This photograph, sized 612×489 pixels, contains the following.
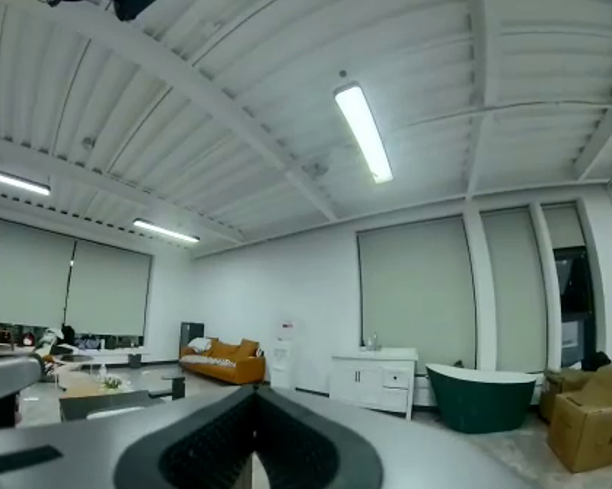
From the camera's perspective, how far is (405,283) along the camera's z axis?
3077mm

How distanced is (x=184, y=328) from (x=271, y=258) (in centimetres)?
264.7

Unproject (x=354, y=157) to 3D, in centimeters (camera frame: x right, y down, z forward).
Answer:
(55.4, -95.9, 246.0)

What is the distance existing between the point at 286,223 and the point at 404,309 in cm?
232.5

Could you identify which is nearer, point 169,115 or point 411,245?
point 169,115

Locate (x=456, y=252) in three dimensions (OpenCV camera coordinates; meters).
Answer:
(2.093, 0.051, 2.896)

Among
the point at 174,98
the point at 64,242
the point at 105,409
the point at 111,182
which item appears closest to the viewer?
the point at 105,409

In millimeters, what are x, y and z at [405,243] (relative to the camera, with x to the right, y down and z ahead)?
(1468, -36, 3241)

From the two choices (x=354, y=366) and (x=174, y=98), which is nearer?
(x=174, y=98)

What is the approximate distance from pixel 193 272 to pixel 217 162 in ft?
12.386

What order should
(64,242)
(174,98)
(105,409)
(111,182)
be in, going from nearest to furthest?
(105,409) < (174,98) < (111,182) < (64,242)

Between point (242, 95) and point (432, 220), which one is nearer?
point (242, 95)

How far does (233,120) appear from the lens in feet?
5.301

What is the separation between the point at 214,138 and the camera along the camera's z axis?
2.024 meters

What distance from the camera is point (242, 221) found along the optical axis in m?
3.824

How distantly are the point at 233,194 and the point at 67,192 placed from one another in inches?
106.44

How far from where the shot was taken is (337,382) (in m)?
2.451

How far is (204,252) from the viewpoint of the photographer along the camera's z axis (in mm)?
4891

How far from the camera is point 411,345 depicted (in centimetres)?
277.0

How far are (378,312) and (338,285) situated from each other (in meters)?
0.706

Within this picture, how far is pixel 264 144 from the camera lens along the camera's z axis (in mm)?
1952

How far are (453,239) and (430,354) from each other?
158.2 cm

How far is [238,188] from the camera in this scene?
287.4 centimetres
